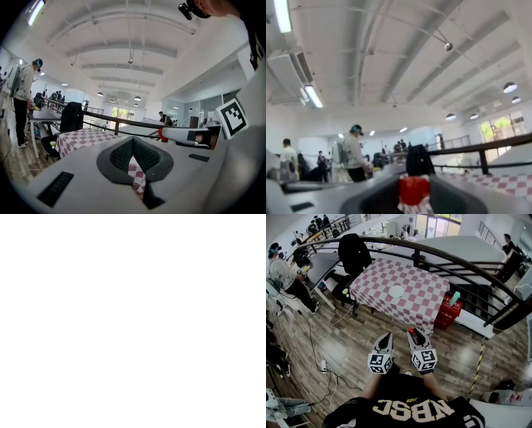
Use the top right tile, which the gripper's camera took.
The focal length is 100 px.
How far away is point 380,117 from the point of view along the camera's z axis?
490.8 centimetres

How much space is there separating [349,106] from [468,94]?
609.6 cm

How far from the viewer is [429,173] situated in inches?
38.76

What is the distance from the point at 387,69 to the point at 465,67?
9.807ft

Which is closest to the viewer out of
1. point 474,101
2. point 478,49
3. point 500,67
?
point 478,49

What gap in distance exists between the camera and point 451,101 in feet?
18.460

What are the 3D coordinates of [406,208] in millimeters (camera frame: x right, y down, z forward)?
(39, 888, 618)

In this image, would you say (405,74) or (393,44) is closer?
(393,44)

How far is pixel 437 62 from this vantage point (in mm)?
3417

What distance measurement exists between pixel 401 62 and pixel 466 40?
7.007 ft

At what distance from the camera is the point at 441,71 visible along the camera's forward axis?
3.594 metres

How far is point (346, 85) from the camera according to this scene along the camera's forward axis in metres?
3.638

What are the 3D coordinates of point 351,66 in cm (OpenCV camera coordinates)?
(-141.6, -121.0, 294.7)

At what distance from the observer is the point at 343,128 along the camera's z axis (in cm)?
423.9

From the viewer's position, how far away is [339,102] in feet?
14.474

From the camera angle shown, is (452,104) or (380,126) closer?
(380,126)

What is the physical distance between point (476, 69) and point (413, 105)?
356.2 centimetres

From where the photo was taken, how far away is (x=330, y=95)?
12.634ft

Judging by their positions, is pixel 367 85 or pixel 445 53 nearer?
pixel 445 53

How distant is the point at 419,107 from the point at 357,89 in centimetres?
347.1

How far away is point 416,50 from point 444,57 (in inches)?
47.33

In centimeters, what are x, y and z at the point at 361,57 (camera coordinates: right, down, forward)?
(-96.1, -122.7, 248.0)

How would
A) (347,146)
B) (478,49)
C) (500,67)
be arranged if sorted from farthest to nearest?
1. (500,67)
2. (478,49)
3. (347,146)
